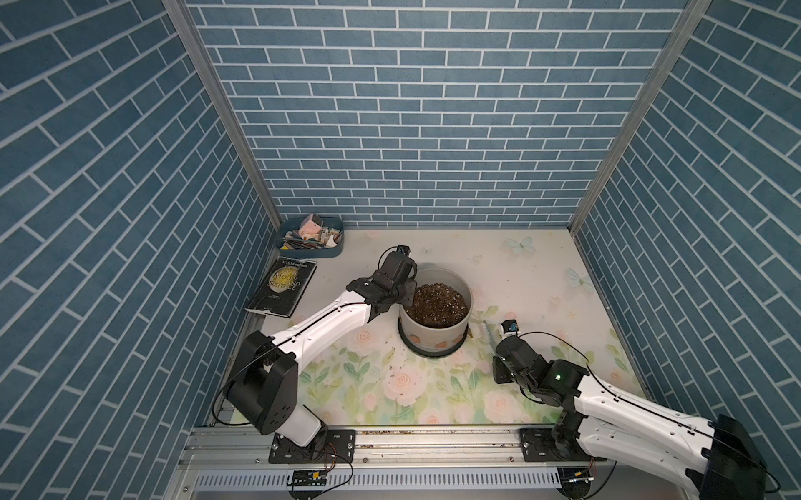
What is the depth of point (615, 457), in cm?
58.3
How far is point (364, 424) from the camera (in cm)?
78.9
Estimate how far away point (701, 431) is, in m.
0.45
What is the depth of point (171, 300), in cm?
70.5
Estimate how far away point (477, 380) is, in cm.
86.0
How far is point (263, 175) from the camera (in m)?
1.08
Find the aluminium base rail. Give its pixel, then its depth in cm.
(386, 464), 73.1 cm
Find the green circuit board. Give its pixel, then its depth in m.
(301, 478), 0.733 m
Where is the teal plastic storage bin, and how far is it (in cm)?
(330, 243), 111.6 cm
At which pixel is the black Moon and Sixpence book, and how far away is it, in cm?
(280, 291), 101.8 cm
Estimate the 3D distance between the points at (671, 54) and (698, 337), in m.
0.70
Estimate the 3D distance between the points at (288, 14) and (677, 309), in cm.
119.9
